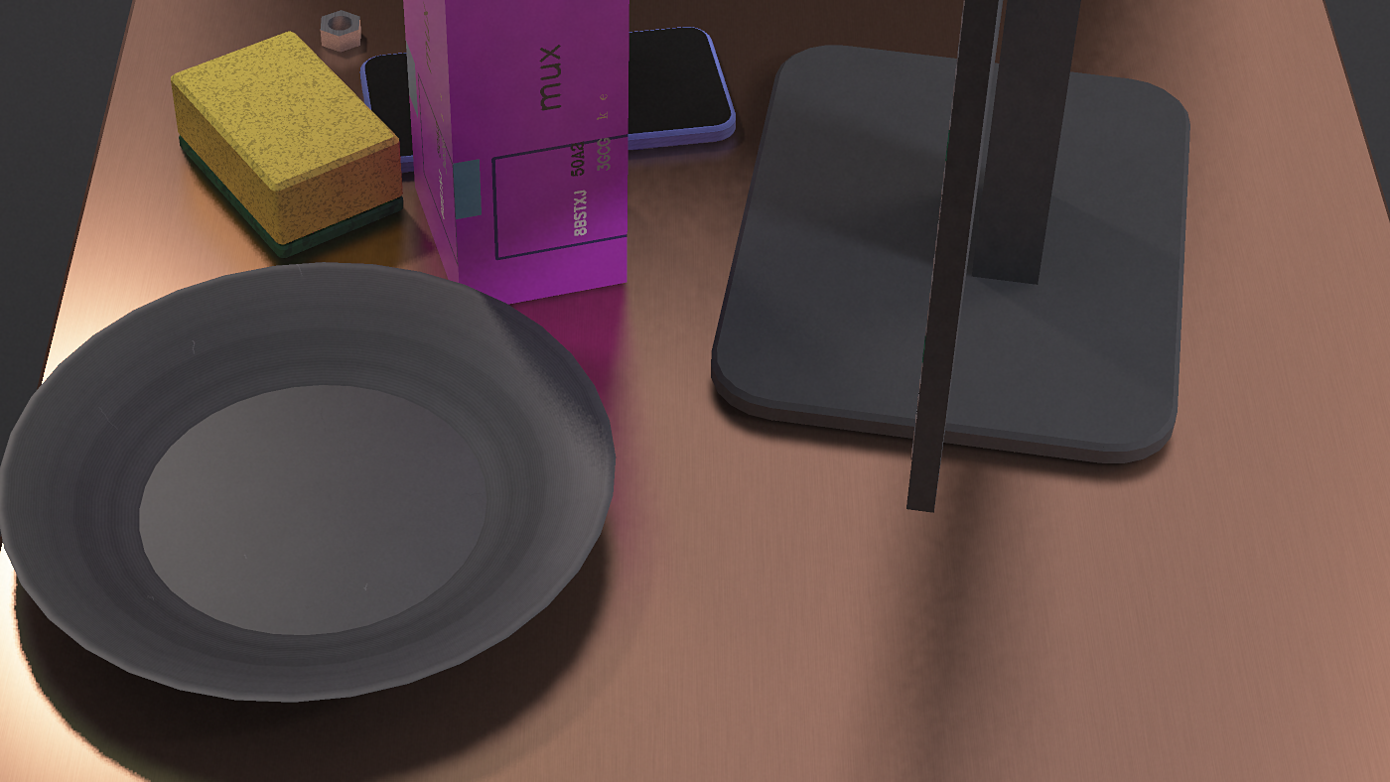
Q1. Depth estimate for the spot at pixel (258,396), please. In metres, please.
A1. 0.955 m

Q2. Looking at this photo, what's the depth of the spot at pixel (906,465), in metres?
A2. 0.944 m

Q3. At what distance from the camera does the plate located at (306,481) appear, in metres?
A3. 0.925 m

